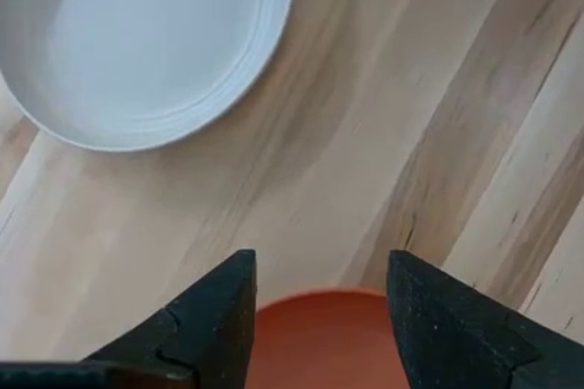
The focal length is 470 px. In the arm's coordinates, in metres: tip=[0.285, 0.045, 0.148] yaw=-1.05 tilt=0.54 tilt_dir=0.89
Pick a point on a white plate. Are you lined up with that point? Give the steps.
White plate: pixel (139, 10)
Spot straight below the gripper: (363, 265)
Error right in the image ≈ -0.141 m
Error up in the image ≈ 0.165 m
Image right, in the arm's axes = (cos(yaw), sin(yaw)) = (cos(-1.05), sin(-1.05)) = (0.498, -0.867)
Image up, in the arm's axes = (-sin(yaw), cos(yaw)) = (0.867, 0.498)
Move = error right × image right + error up × image up = -0.141 × (0.498, -0.867) + 0.165 × (0.867, 0.498) = (0.073, 0.204) m
New position = tip + move = (0.285, 0.045) + (0.073, 0.204) = (0.358, 0.249) m
Distance to move = √(0.073² + 0.204²) = 0.217 m
Lined up (within 0.02 m)? 0.217 ≥ 0.02, so no
